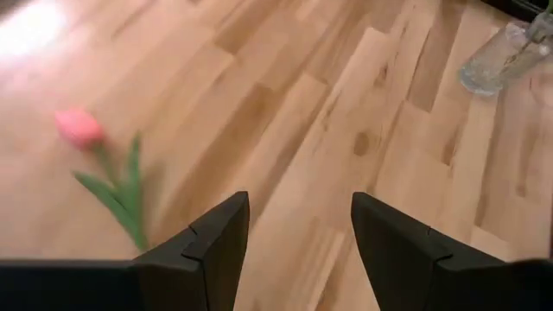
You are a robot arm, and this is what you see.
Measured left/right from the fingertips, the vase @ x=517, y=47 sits 28.6 cm to the right.
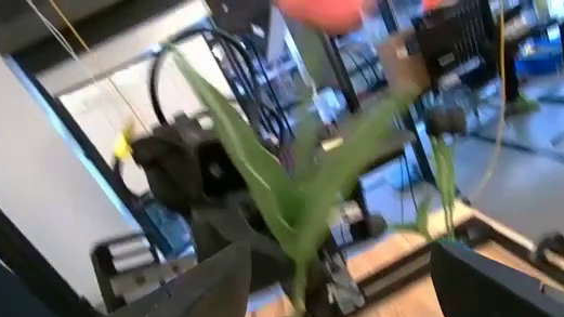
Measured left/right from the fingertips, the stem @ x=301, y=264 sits 1.6 cm to the left.
